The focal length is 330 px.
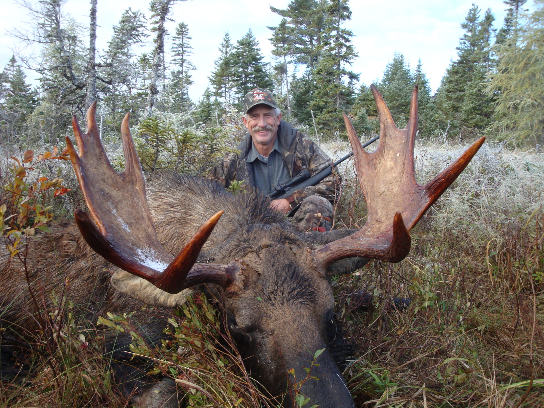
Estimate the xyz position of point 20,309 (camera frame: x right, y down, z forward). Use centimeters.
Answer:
(-212, 89, 279)

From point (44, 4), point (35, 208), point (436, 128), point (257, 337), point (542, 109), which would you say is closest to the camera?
point (257, 337)

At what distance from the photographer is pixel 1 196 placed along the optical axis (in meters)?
3.57

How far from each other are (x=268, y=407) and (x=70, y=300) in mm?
1984

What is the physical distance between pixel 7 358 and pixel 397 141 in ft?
11.6

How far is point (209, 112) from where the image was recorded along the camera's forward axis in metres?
32.8

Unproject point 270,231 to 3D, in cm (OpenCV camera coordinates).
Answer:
(-1, 21, 247)

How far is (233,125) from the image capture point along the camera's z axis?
11.6 m

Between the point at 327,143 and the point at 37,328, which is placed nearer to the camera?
the point at 37,328

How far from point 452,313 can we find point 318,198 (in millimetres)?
2395

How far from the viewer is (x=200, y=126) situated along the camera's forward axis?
967 centimetres

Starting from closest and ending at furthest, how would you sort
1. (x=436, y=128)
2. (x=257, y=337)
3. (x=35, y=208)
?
1. (x=257, y=337)
2. (x=35, y=208)
3. (x=436, y=128)

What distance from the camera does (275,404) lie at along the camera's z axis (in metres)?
1.80

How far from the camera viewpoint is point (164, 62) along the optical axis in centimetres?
2233

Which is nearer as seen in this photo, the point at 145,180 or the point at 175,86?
the point at 145,180

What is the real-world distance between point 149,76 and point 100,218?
54.8 feet

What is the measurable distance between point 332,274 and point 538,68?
21.6 m

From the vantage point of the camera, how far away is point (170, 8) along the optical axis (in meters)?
16.0

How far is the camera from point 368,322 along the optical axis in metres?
3.08

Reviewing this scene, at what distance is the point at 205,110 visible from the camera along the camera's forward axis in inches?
1251

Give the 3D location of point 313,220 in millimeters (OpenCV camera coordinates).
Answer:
(543, 223, 4379)

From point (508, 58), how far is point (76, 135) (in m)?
23.6

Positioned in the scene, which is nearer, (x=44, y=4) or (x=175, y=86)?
(x=44, y=4)
